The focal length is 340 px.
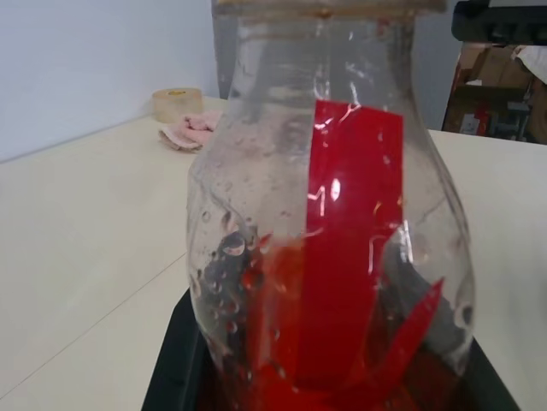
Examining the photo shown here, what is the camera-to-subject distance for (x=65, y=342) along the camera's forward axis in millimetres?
246

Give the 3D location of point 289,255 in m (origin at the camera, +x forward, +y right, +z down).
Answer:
(0.070, 0.003, 0.010)

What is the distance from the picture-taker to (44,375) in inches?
8.89

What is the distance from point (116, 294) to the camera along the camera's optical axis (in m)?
0.288

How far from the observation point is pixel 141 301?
28.2 cm

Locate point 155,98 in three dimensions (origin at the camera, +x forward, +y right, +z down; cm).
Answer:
(69.8, -24.4, -22.7)

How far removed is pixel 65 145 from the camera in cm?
60.7

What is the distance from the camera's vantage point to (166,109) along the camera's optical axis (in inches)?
26.95

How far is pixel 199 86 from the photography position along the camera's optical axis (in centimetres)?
87.0

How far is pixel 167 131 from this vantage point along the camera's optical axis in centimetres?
56.9

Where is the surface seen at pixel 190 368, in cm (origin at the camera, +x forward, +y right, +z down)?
(5.9, -1.5, 2.8)

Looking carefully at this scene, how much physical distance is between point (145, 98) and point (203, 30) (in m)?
0.253

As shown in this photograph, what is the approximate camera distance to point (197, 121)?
58.0cm
